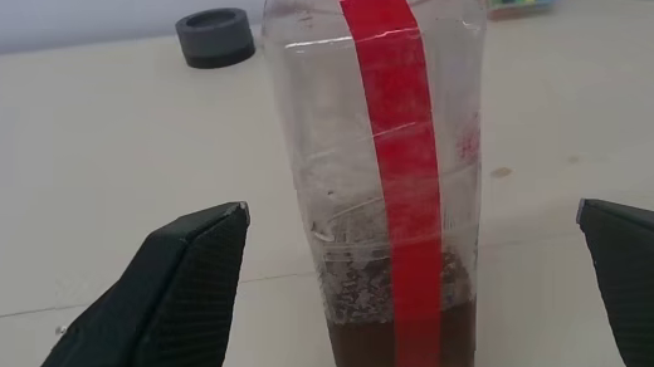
<question>Looking at this image, is the cap at [216, 38] narrow enough for a gripper whose fingers open to 10 centimeters?</question>
<answer>Yes.</answer>
<question>Which side of the cap at [216, 38] is the red strip on in the image, left or right?</question>
<answer>Right.</answer>
<question>So to get the cap at [216, 38] to the red strip, are we moving it closer to the camera or farther from the camera?</question>
<answer>Closer.</answer>
